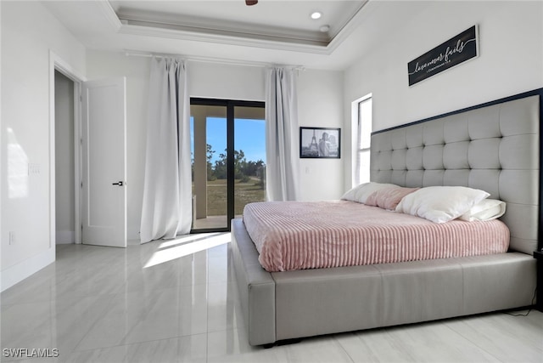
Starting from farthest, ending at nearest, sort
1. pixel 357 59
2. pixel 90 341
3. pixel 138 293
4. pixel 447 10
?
pixel 357 59
pixel 447 10
pixel 138 293
pixel 90 341

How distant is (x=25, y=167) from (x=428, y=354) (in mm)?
3358

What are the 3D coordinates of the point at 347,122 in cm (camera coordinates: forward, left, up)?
(426, -123, 95)

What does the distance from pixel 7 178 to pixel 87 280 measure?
1.06 meters

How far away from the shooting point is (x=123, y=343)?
142cm

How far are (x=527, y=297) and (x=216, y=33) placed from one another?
3903 millimetres

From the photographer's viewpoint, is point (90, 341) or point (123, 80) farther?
point (123, 80)

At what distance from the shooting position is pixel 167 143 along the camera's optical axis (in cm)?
369

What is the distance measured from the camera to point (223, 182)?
4141 millimetres

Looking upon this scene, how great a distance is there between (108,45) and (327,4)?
2794 millimetres

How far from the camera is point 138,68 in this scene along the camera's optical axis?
3.69m

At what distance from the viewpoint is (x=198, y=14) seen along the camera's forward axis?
10.2 ft

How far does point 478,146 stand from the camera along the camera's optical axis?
6.93ft

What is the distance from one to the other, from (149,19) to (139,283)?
2.96m

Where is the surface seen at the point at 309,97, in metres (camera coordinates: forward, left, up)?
(4.24, -0.61, 1.35)

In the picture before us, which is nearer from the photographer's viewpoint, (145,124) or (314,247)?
(314,247)

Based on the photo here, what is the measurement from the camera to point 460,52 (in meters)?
2.31

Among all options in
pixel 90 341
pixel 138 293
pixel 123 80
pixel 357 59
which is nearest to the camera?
pixel 90 341

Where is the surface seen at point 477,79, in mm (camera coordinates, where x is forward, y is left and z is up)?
(2191, -1713, 848)

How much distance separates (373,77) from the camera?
358 cm

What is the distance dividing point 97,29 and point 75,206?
7.19 feet

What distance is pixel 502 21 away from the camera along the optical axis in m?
1.99

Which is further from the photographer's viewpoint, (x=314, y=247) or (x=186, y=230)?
(x=186, y=230)
